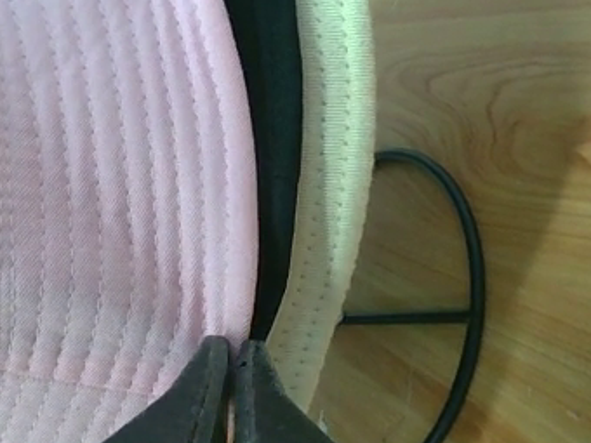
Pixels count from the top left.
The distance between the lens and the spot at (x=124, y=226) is 142 mm.
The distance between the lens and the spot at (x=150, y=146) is 143 mm.
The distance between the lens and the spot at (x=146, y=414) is 97 mm.
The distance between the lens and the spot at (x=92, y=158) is 142 mm.
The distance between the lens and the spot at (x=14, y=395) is 139 mm.
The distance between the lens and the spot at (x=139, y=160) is 143 mm.
